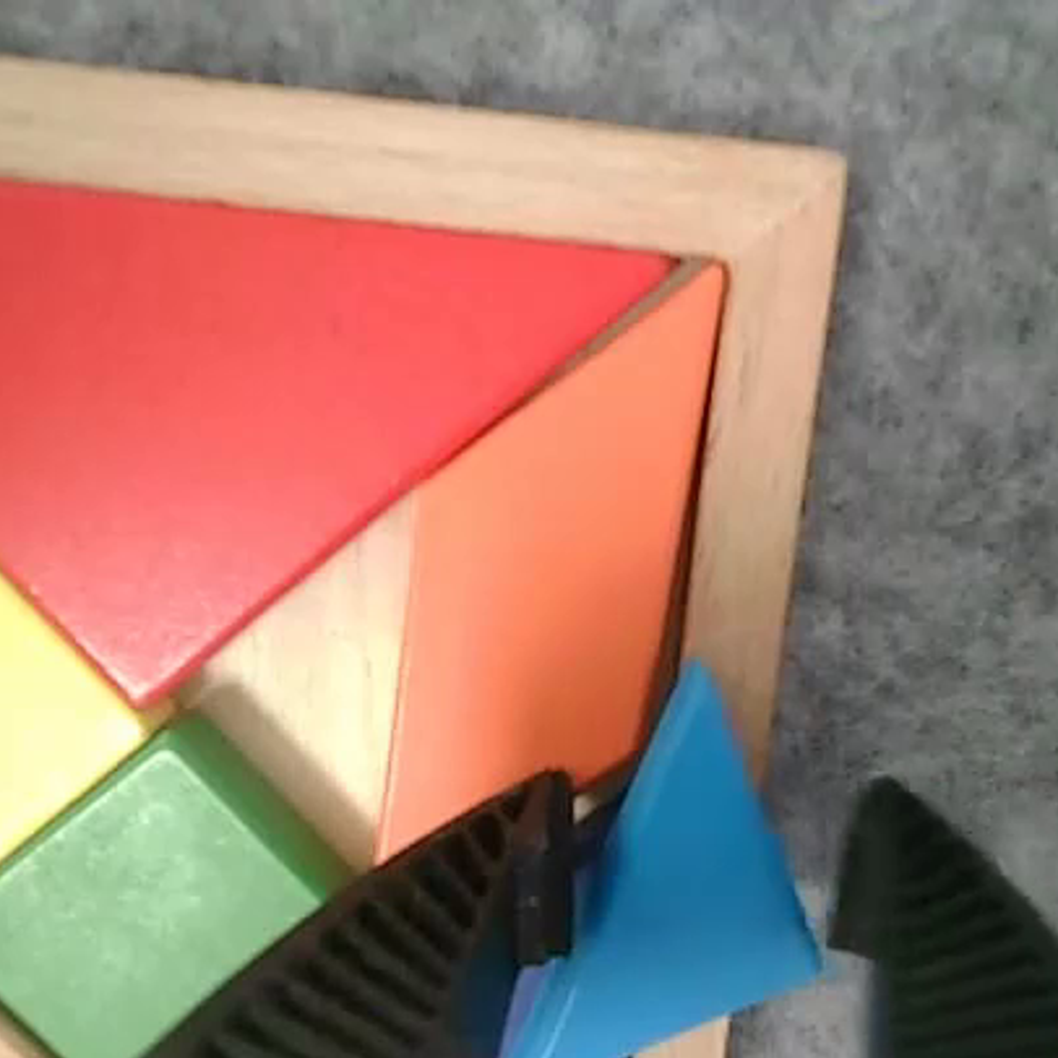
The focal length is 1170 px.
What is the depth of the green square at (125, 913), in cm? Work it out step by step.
Physical size ≈ 3.8 cm
Endpoints: (7, 1015), (270, 790)
Size in pixels = √((270 - 7)² + (1015 - 790)²) = 346 px
Depth = focal length × physical size / size in pixels = 1170 × 3.8 / 346 = 12.8 cm
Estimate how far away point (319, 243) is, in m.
0.107
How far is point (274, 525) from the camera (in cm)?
11.3
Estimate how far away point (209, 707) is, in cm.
12.3
